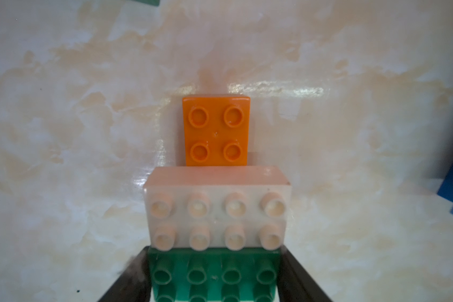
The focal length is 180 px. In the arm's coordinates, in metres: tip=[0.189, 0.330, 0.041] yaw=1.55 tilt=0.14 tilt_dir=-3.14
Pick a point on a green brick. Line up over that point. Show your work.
Green brick: at (222, 275)
Where the gripper would land: (212, 258)
Error right in the picture ~ 0.005 m
Error up in the picture ~ 0.010 m (measured parallel to the ground, though from here the point appears below the landing spot)
Picture right, in the arm's axes = (cos(yaw), sin(yaw)) = (cos(1.55), sin(1.55)) = (0.021, 1.000)
Picture up, in the arm's axes = (-sin(yaw), cos(yaw)) = (-1.000, 0.021)
Move = error right * picture right + error up * picture up = 0.005 * (0.021, 1.000) + 0.010 * (-1.000, 0.021) = (-0.010, 0.005) m
New position = tip + move = (0.189, 0.330) + (-0.010, 0.005) = (0.179, 0.335) m
Length of the move = sqrt((-0.010)**2 + 0.005**2) = 0.011 m
Lined up before moving (within 0.02 m)? 0.011 < 0.02, so yes
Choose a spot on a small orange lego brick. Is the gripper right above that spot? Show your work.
Small orange lego brick: at (217, 117)
Where the gripper would land: (212, 258)
Error right in the picture ~ 0.002 m
Error up in the picture ~ 0.068 m
Picture right, in the arm's axes = (cos(yaw), sin(yaw)) = (cos(1.55), sin(1.55)) = (0.021, 1.000)
Picture up, in the arm's axes = (-sin(yaw), cos(yaw)) = (-1.000, 0.021)
Move = error right * picture right + error up * picture up = 0.002 * (0.021, 1.000) + 0.068 * (-1.000, 0.021) = (-0.068, 0.003) m
New position = tip + move = (0.189, 0.330) + (-0.068, 0.003) = (0.121, 0.333) m
Length of the move = sqrt((-0.068)**2 + 0.003**2) = 0.068 m
Lined up (within 0.02 m)? 0.068 >= 0.02, so no
